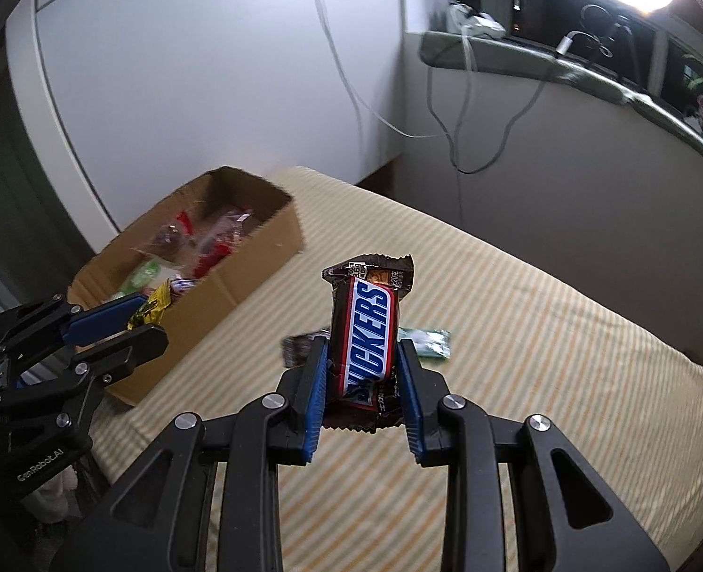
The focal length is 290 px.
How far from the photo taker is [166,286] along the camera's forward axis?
0.423 feet

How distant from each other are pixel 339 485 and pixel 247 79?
0.454 meters

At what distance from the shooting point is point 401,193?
768 mm

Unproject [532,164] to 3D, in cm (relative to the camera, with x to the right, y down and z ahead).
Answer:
(36.0, -23.8, 45.9)

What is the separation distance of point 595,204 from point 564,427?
47.6 centimetres

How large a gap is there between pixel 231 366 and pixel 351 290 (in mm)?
164

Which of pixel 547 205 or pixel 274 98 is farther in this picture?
pixel 547 205

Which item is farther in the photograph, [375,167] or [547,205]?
[375,167]

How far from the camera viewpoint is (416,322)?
24.1cm

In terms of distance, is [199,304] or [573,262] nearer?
[199,304]

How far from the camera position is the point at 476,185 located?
1.923ft

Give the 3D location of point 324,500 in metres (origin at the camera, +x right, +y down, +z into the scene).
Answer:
(-0.019, 0.146, 0.157)

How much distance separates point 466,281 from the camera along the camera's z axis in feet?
0.855

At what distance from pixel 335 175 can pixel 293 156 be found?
124 millimetres

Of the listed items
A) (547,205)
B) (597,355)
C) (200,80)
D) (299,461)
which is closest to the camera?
(299,461)

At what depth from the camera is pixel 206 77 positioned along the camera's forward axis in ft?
0.843

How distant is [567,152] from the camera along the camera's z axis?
0.388m

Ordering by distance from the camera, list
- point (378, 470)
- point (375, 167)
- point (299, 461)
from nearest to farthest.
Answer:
point (299, 461) → point (378, 470) → point (375, 167)

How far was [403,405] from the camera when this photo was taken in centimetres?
9.0

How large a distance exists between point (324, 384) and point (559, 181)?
0.587 metres

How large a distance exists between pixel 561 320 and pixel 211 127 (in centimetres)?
45.7

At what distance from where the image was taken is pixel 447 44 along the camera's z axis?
0.392m

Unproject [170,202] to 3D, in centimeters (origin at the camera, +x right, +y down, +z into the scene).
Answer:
(-23.1, -10.3, 30.4)
